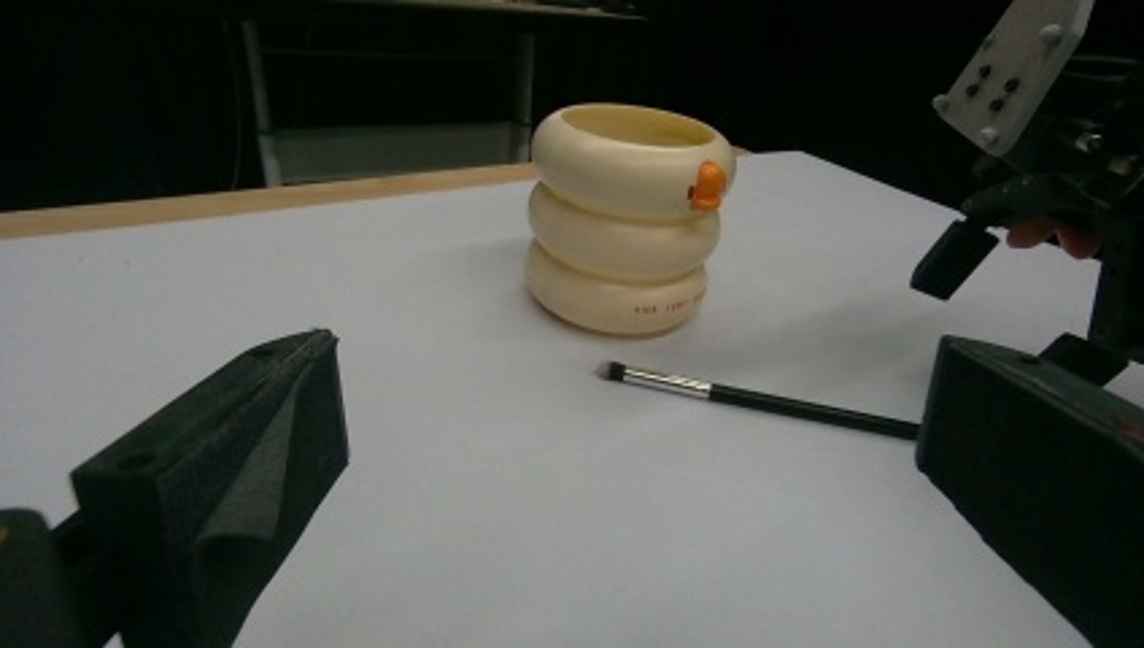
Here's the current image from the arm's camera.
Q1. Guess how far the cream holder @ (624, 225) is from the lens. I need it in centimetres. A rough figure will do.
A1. 27 centimetres

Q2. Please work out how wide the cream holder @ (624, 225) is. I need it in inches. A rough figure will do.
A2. 4 inches

